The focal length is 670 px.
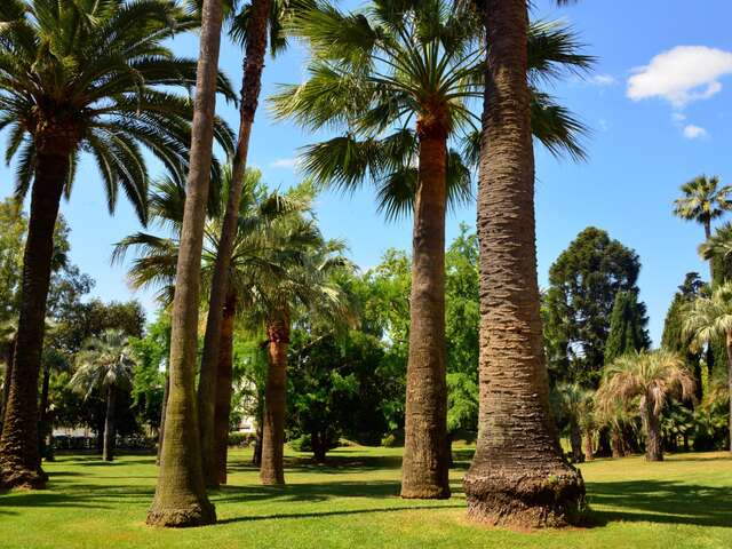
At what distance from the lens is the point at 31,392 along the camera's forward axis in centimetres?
1564

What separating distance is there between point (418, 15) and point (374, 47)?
3.24 feet

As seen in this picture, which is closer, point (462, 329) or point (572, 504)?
point (572, 504)

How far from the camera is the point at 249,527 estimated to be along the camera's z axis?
8.80m

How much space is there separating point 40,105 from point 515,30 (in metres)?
11.6

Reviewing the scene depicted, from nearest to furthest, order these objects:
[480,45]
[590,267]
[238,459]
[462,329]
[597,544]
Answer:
[597,544] → [480,45] → [462,329] → [238,459] → [590,267]

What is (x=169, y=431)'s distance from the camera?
9625 mm

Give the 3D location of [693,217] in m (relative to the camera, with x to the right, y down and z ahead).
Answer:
(25.71, -4.44, 52.88)

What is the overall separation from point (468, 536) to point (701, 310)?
3308cm

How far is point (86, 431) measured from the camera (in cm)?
6378

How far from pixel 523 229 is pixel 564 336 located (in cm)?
4720

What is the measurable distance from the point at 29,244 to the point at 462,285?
21.9 metres

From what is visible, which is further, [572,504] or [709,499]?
[709,499]

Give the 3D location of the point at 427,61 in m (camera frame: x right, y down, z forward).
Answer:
(1.18, -4.10, 12.96)

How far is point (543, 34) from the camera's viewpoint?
505 inches

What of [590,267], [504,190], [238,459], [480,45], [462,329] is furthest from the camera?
[590,267]

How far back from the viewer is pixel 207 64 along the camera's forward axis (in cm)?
1089

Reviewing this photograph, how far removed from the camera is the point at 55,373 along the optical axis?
51.9m

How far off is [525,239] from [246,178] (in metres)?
13.8

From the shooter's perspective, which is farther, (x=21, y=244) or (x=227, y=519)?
(x=21, y=244)

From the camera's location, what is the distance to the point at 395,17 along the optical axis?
1259cm

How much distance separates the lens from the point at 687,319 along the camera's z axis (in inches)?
1441

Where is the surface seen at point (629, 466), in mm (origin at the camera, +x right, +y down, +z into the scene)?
(12813, 9311, 32750)
